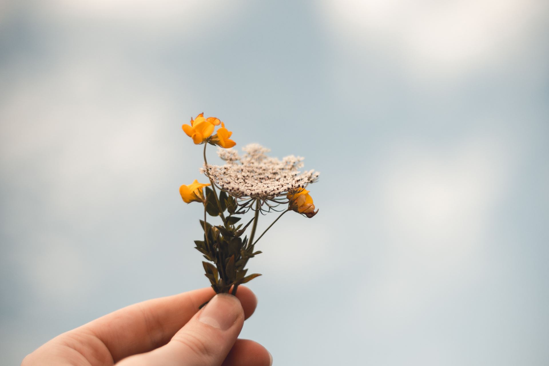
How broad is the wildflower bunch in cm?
approx. 5.9 cm
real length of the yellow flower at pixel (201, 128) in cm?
approx. 1.5 cm
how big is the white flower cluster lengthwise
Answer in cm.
approx. 5.0 cm
